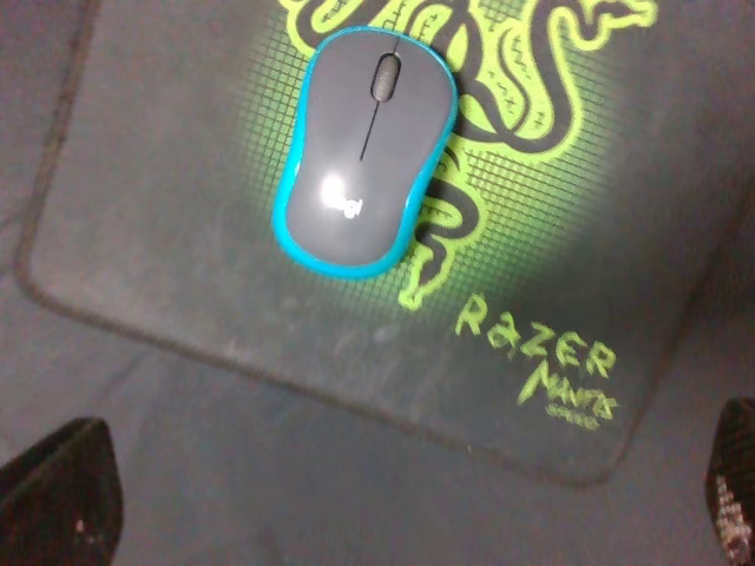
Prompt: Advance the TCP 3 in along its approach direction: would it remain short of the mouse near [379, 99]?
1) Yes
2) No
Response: 1

